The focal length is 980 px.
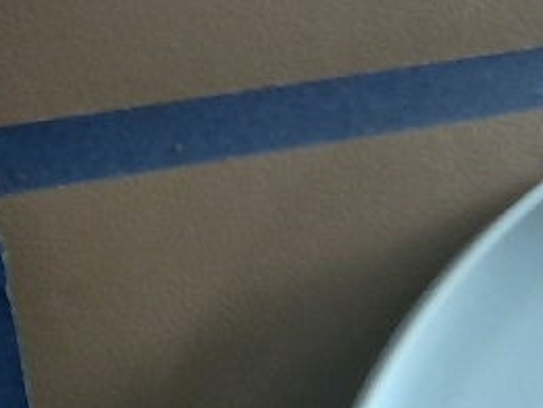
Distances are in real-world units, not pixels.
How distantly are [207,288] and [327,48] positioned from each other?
4.3cm

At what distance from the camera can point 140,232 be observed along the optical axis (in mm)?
153

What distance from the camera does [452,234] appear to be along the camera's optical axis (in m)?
0.165

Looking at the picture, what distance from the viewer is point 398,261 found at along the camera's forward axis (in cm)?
16.3

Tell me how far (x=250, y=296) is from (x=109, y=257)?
0.077 feet

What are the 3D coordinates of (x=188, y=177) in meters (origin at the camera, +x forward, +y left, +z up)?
(0.154, 0.013, 0.004)

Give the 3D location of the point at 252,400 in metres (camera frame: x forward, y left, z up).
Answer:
(0.161, 0.003, -0.032)

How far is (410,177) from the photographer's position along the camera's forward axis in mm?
162

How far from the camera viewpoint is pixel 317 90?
0.515ft

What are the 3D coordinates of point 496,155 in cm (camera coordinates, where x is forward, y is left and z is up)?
(16.5, -3.8, 0.8)

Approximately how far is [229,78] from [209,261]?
29mm

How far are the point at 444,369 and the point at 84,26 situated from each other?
0.255ft

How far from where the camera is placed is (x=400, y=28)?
0.521 ft

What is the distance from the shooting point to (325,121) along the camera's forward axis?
0.158 m

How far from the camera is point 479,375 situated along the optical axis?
160 mm

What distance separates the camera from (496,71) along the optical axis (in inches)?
6.43

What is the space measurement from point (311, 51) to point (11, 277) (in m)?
0.058

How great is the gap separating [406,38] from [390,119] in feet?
0.044
